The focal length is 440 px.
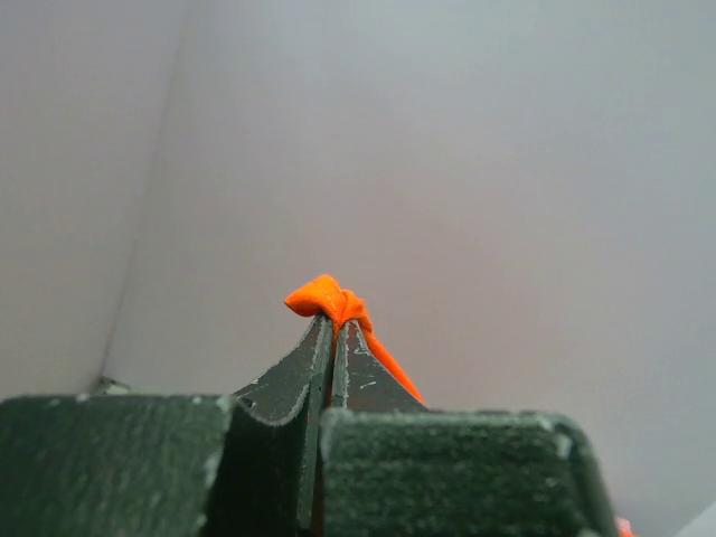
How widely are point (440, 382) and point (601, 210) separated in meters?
0.379

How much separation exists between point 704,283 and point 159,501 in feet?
2.789

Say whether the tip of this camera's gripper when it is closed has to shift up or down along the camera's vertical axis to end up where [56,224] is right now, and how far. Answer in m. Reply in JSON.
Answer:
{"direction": "up", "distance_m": 0.067}

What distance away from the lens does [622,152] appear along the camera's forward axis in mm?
601

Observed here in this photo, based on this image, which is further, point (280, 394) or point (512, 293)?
point (512, 293)

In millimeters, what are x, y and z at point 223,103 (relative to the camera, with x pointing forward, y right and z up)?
(600, -183, 231)

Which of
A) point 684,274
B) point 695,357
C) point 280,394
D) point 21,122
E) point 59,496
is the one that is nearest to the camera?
point 59,496

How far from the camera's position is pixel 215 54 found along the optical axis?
57.5 centimetres

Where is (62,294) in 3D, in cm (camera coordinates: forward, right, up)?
(53.2, -36.1, -2.9)

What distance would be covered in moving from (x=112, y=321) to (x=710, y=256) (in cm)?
96.7

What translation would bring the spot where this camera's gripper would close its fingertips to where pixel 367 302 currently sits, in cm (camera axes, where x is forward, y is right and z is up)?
(56.6, 2.4, -3.3)

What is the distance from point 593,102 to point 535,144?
8.8 cm

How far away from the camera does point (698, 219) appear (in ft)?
2.079

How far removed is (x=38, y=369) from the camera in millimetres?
551

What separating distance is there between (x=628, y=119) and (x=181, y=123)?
0.613 metres

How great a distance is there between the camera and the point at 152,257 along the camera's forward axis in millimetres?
702

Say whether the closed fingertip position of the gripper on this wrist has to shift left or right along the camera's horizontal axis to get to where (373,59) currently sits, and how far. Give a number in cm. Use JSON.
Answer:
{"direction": "right", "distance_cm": 2.8}

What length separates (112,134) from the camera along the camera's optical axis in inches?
19.64

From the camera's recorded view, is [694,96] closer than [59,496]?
No

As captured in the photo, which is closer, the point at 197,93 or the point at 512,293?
the point at 197,93

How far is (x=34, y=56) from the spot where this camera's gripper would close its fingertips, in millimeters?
368

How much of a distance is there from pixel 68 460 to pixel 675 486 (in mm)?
1122

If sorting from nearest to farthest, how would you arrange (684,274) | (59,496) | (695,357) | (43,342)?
(59,496) → (43,342) → (684,274) → (695,357)

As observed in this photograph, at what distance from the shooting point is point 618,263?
2.185ft

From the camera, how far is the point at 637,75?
1.850ft

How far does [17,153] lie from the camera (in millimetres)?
367

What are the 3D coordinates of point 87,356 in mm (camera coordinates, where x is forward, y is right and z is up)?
(702, -435, -138)
